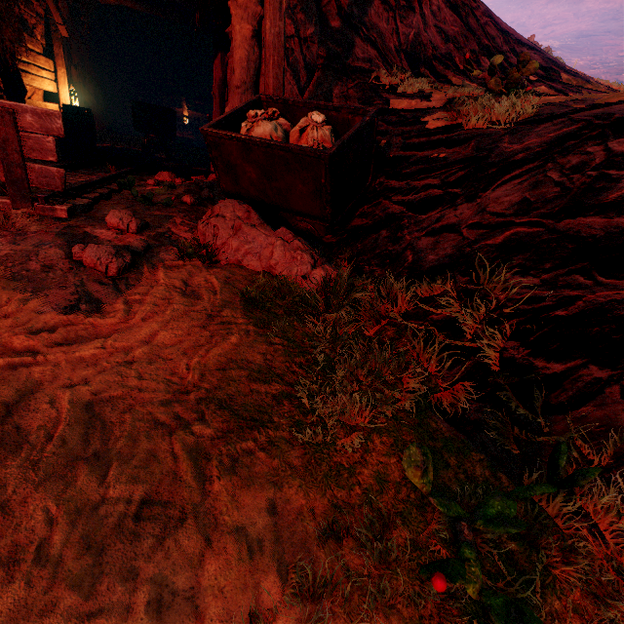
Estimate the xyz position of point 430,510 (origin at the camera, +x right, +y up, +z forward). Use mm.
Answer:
(547, -916, 1440)

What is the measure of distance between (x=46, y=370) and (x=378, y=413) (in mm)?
1903

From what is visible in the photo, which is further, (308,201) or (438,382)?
(308,201)

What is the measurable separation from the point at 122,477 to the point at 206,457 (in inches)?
13.5

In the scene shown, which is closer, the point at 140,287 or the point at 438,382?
the point at 438,382

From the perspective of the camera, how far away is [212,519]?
127 cm

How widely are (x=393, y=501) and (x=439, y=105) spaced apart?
517 cm

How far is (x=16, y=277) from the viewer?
2334mm

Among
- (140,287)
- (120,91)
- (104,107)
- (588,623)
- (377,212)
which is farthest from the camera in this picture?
(120,91)

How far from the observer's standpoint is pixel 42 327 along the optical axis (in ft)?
6.76

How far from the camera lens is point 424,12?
19.7 feet

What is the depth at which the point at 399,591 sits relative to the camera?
1.11 metres

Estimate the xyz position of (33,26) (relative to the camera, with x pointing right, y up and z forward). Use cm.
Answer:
(-683, 699, 765)

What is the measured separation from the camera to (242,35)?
4.59 metres

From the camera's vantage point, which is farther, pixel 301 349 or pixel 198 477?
pixel 301 349

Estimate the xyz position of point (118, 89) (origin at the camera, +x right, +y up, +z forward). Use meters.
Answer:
(-9.14, 10.52, 14.73)

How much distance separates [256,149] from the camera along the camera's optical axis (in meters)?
2.95

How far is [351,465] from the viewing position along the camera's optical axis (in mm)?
1560

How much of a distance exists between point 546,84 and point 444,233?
620cm

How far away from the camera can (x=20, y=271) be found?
7.80 feet

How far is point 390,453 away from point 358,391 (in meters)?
0.40

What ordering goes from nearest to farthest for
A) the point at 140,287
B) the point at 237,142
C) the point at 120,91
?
the point at 140,287
the point at 237,142
the point at 120,91

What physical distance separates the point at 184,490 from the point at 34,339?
143cm
